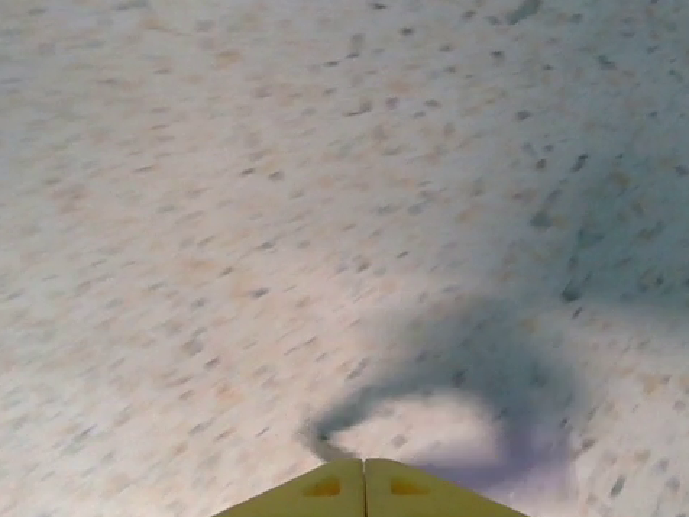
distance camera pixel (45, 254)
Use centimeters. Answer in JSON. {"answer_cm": 18.4}
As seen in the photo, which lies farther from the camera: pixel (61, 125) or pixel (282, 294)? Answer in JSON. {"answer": "pixel (61, 125)"}
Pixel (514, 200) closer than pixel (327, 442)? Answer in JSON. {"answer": true}
